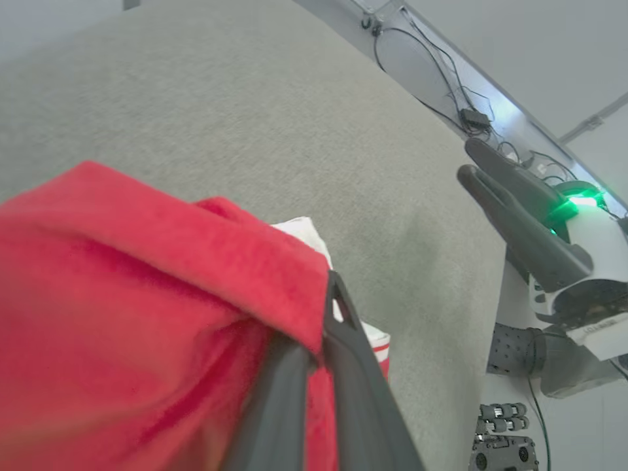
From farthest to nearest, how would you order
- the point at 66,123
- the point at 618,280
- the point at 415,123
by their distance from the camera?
the point at 415,123 > the point at 66,123 > the point at 618,280

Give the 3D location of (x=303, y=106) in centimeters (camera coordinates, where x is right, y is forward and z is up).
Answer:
(-1.1, 32.1, 13.0)

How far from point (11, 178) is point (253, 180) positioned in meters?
0.15

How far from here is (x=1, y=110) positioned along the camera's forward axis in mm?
207

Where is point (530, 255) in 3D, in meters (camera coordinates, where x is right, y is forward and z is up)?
(0.120, 0.173, -0.011)

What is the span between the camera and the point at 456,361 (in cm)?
28.6

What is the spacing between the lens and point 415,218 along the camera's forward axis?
12.78 inches

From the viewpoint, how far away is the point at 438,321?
290 millimetres

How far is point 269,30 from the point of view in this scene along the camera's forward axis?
365mm

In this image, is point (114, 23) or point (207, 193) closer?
point (207, 193)

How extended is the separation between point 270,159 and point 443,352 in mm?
226

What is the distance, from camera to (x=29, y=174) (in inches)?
7.61

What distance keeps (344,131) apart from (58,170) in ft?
0.79

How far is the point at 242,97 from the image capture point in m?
0.29

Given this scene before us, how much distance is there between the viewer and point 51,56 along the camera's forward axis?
0.793ft

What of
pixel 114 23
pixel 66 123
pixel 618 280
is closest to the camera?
pixel 618 280

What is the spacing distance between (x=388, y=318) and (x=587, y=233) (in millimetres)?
148

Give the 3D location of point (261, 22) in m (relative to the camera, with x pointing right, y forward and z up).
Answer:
(-0.062, 0.367, 0.251)

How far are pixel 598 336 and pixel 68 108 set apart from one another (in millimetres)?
364

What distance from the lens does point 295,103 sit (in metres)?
0.32

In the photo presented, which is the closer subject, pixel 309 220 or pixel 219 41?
pixel 309 220

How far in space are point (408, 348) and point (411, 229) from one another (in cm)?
11.4

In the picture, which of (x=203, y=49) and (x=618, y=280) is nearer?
(x=618, y=280)
